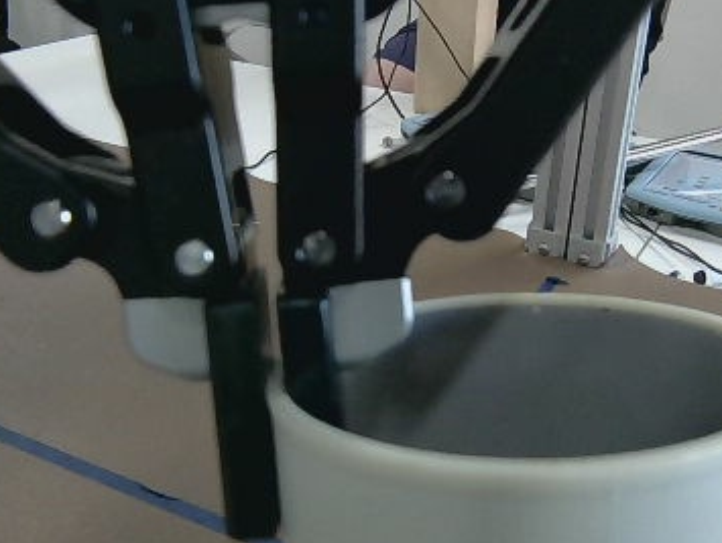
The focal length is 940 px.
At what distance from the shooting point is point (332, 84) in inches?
4.84

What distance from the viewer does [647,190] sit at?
108.5cm

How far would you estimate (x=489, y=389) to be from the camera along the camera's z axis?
0.173 metres

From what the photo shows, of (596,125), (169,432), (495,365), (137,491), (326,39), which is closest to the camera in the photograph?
(326,39)

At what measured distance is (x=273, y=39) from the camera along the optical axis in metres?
0.120

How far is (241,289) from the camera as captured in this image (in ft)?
0.455

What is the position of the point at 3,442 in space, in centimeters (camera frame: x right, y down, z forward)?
(-19.2, 9.2, 52.2)

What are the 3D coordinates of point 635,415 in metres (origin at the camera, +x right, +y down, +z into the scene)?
(0.049, 0.026, 0.165)

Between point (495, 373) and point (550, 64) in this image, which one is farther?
point (495, 373)

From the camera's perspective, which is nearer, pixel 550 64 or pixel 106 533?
pixel 550 64

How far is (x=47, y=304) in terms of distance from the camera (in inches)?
26.27

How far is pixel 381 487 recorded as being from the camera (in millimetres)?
120

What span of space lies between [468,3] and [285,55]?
128.7 centimetres

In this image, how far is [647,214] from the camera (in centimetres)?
107.8

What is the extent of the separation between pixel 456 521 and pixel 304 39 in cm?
6.3

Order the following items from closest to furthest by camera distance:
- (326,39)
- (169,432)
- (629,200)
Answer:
(326,39)
(169,432)
(629,200)

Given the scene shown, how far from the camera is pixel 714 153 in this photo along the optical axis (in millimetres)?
1206

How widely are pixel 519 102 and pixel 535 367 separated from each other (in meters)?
0.060

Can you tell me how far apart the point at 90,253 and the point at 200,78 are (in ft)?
0.101

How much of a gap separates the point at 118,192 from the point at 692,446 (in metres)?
0.085

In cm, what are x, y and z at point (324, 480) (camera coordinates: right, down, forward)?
(-0.5, 2.8, 12.7)

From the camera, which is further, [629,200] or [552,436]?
[629,200]
